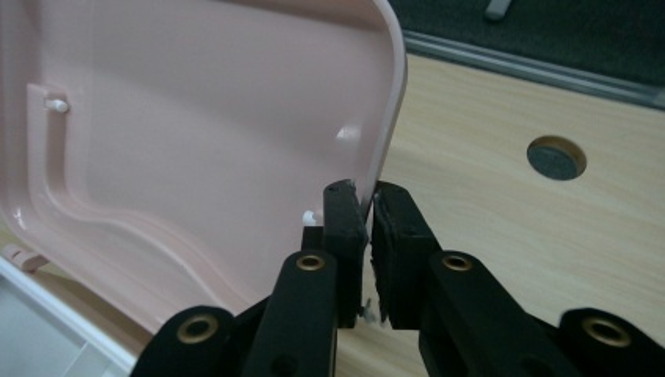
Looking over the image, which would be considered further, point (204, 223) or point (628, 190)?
point (628, 190)

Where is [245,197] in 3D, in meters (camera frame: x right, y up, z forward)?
(-0.047, -0.005, 0.186)

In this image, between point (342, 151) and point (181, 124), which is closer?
point (342, 151)

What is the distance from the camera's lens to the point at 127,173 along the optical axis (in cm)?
21.0

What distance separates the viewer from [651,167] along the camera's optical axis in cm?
30.0

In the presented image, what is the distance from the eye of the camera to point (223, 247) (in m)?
0.190

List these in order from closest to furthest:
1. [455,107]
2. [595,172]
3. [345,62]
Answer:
1. [345,62]
2. [595,172]
3. [455,107]

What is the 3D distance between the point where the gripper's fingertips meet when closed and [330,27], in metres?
0.087

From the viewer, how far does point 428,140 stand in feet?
1.121

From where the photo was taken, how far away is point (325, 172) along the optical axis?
0.166m

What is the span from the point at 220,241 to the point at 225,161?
4.5 cm

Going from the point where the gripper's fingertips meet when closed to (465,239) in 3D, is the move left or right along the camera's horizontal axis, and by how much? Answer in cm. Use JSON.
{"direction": "right", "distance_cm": 10.3}

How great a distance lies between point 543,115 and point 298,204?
295 millimetres

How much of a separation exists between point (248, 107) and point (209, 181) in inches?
1.90

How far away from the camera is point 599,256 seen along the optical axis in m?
0.268

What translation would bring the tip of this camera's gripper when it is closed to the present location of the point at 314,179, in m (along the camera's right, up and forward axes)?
(-0.017, 0.011, 0.057)

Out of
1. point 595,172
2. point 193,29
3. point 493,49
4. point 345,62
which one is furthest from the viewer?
point 493,49

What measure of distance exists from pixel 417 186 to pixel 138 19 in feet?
0.808

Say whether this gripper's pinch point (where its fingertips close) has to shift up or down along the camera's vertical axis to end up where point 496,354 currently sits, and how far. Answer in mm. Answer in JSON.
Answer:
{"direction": "down", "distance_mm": 18}

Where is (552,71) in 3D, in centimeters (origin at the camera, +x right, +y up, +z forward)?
(78.2, 41.3, 119.8)

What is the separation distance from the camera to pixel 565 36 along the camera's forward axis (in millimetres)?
1267

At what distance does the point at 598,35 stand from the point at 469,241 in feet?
4.712

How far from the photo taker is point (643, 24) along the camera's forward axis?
1.252 metres

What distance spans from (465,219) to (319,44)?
0.680 feet

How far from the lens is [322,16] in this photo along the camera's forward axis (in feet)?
0.497

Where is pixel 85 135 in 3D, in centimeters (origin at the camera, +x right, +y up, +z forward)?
(-15.8, 3.3, 21.7)

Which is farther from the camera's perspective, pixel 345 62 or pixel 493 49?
pixel 493 49
